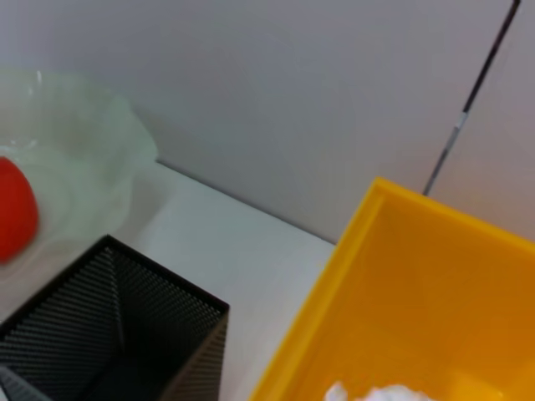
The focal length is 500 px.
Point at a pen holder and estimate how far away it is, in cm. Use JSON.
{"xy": [109, 334], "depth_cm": 28.5}
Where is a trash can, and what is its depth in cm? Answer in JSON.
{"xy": [394, 285], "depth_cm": 32.6}
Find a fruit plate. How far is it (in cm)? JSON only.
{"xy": [74, 158], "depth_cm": 42.6}
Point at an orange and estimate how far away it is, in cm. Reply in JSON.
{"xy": [12, 209], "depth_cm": 34.0}
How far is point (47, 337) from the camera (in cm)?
23.2
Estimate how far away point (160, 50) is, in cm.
37.5
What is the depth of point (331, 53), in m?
0.31
